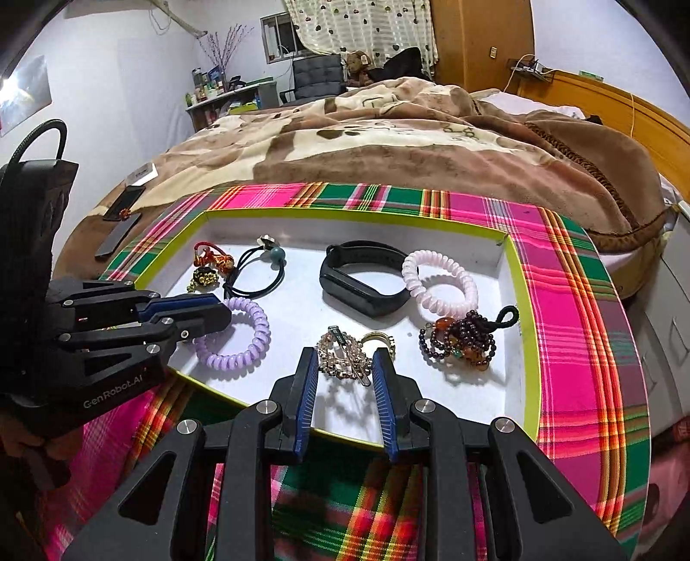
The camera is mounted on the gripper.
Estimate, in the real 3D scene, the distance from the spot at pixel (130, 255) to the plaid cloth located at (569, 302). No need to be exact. roughly 0.48m
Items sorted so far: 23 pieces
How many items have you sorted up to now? 23 pieces
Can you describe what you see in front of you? Black gripper jaws reach over a shallow box holding coiled hair ties, a black wristband and beaded jewellery, with a blanket-covered bed behind it.
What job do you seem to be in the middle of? Picking up or sorting small accessories in a shallow box.
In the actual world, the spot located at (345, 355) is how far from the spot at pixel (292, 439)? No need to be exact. roughly 0.07m
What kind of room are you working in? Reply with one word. Bedroom
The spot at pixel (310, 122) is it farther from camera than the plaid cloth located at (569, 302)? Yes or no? yes
